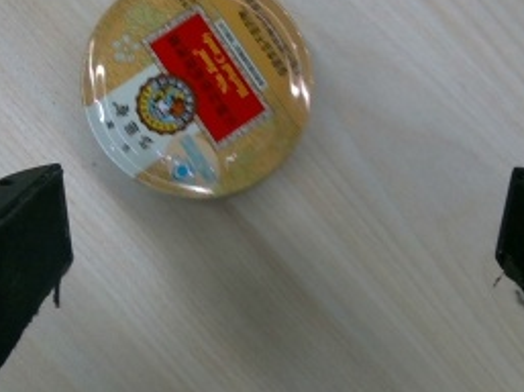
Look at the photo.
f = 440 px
Prompt: Could you tell me the width of the small round tin seen at x=196, y=80?
A) 1.6 centimetres B) 13.8 centimetres C) 3.2 centimetres D) 6.7 centimetres
Response: D

Prompt: I want to know how far the small round tin seen at x=196, y=80 is from the camera.
A) 13.0 centimetres B) 43.3 centimetres C) 79.0 centimetres D) 23.7 centimetres
Response: A

